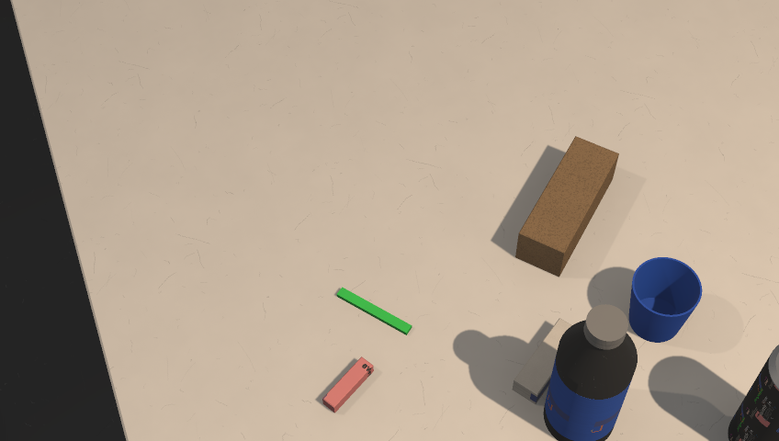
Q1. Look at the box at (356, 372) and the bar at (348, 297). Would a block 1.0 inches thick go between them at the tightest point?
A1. yes

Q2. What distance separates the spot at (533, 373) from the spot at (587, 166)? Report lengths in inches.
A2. 8.3

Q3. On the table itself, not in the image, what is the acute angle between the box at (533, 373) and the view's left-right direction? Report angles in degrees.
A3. 54

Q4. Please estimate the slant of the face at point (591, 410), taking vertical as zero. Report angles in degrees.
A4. 0

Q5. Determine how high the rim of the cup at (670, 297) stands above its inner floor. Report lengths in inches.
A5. 2.2

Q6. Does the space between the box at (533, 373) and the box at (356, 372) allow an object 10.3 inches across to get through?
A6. no

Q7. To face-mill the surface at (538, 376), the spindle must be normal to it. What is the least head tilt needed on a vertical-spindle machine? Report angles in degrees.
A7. 0

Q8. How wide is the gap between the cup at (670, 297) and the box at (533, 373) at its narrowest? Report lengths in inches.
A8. 1.8

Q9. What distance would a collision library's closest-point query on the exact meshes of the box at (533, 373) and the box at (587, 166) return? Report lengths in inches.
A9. 2.1

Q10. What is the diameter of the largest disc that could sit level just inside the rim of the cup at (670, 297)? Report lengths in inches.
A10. 2.2

